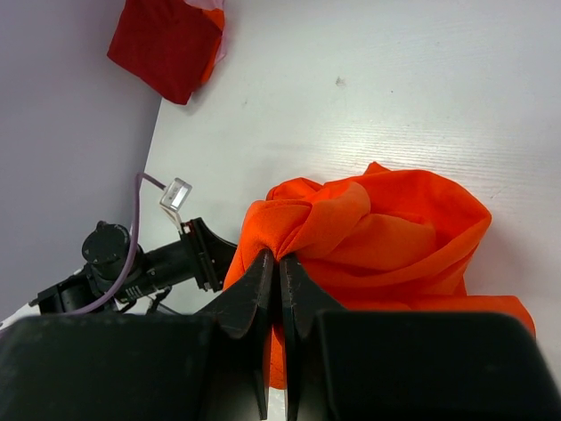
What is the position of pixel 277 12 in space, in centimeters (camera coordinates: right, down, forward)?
(-0.6, -36.2, 63.6)

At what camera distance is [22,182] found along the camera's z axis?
0.667 m

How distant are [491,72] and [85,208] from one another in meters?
0.783

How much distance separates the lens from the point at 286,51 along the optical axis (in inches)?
23.86

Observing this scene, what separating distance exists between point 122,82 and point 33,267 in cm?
44.0

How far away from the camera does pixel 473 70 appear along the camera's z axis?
41.7cm

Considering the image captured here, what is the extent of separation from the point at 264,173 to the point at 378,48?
0.833ft

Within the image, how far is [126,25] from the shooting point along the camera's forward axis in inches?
25.73

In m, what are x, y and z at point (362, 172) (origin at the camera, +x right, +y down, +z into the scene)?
(0.113, -0.053, 0.482)

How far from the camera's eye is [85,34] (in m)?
0.709

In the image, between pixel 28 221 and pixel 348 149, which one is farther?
pixel 28 221

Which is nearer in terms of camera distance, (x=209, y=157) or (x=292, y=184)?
(x=292, y=184)

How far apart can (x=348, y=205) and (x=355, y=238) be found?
0.083ft

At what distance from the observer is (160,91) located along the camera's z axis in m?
0.693

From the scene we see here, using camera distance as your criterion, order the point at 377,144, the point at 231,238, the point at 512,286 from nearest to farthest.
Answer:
the point at 512,286 < the point at 377,144 < the point at 231,238

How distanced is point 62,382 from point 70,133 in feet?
2.708

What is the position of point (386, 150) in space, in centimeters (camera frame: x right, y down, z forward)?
(14.0, -7.9, 46.7)

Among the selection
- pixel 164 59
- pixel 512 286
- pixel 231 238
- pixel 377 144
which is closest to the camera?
pixel 512 286

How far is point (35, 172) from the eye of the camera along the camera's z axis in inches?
26.79

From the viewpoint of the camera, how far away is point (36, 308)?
1.465 ft

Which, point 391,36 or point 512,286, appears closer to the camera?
point 512,286

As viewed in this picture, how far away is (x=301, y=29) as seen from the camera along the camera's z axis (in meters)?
0.593

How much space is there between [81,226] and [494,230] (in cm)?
77.6
